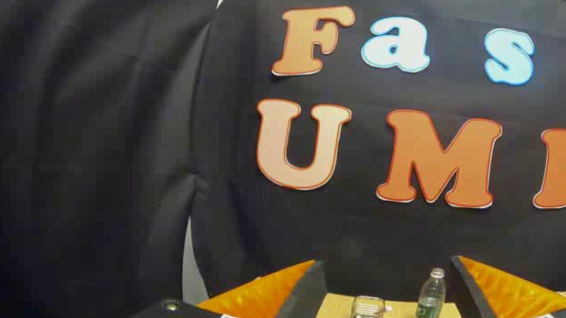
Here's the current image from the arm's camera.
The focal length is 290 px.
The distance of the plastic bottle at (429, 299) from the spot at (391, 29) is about 851 millimeters.
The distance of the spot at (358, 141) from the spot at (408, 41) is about 367 millimeters.
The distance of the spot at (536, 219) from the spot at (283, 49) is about 972 millimeters.
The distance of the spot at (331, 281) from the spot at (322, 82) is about 726 millimeters.
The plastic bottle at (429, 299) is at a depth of 533 millimeters.
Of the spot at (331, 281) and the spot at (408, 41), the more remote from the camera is the spot at (331, 281).
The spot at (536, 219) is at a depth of 543 millimeters.
